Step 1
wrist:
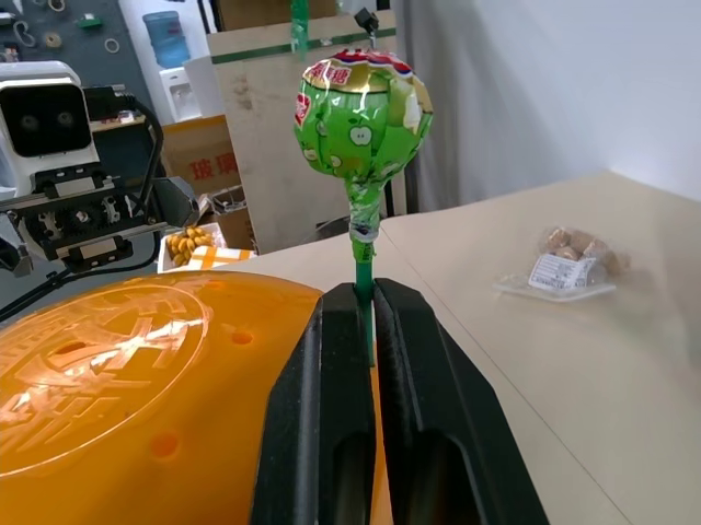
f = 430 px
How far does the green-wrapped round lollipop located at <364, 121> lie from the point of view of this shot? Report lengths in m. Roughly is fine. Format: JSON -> {"value_m": 0.09}
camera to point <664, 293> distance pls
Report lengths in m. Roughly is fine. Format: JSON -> {"value_m": 0.43}
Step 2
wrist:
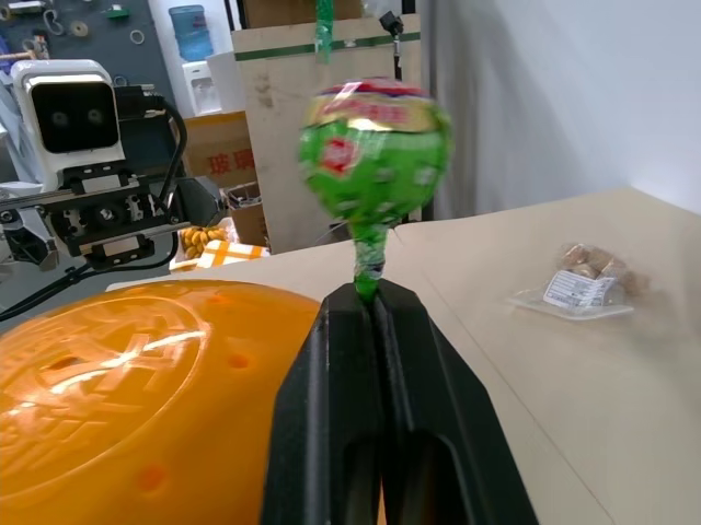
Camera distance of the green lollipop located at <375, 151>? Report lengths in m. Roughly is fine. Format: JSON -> {"value_m": 0.08}
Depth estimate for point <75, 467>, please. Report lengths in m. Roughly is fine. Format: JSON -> {"value_m": 0.09}
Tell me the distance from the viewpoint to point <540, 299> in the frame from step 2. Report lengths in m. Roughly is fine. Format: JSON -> {"value_m": 0.49}
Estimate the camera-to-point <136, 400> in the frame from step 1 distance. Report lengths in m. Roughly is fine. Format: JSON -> {"value_m": 0.10}
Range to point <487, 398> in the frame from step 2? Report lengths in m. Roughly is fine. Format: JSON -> {"value_m": 0.07}
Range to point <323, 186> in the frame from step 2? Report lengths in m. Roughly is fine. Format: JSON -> {"value_m": 0.09}
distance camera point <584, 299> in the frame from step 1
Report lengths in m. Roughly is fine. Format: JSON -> {"value_m": 0.45}
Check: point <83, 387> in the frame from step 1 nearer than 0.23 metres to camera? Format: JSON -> {"value": true}
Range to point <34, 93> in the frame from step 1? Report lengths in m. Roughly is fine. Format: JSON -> {"value_m": 0.21}
